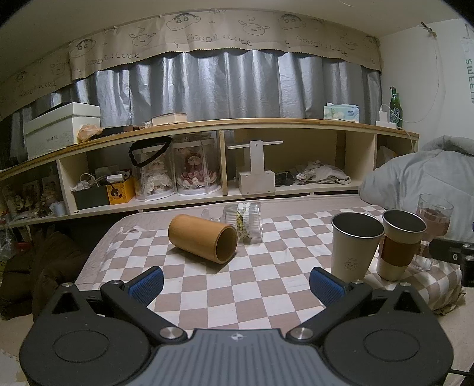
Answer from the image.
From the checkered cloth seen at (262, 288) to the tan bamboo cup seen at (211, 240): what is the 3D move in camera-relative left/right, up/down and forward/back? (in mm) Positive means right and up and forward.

-81, +71, +37

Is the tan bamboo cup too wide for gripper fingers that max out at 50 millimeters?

Yes.

